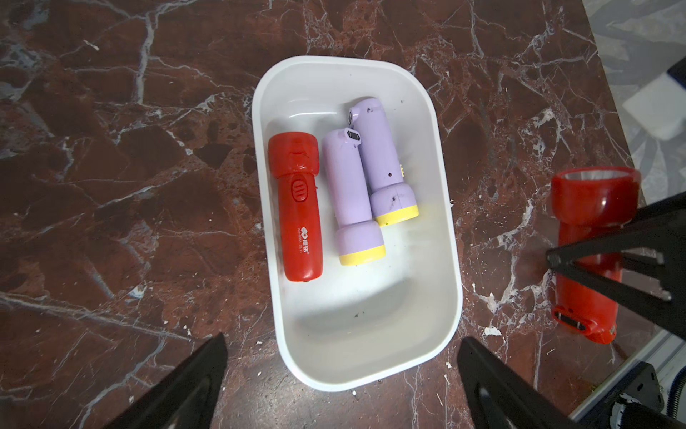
[request] Is the red flashlight beyond where the jaws end up after a 200 mm advance along their pointing direction? Reply YES or NO.
[reply] NO
[request] State the lateral offset of the red flashlight with respect to the gripper tips. Tell me briefly.
[reply] About 38 mm to the left, I think.
